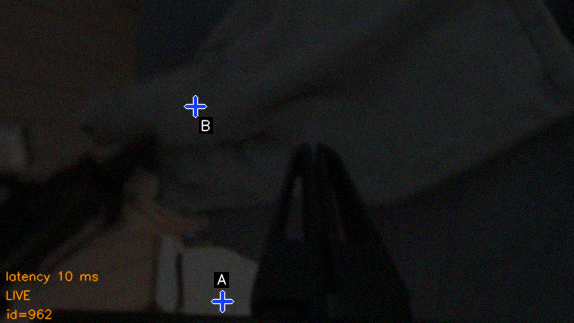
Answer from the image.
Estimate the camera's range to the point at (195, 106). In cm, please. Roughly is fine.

31 centimeters

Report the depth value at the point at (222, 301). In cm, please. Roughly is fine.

133 centimeters

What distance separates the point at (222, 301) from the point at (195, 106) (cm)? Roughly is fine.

126 centimeters

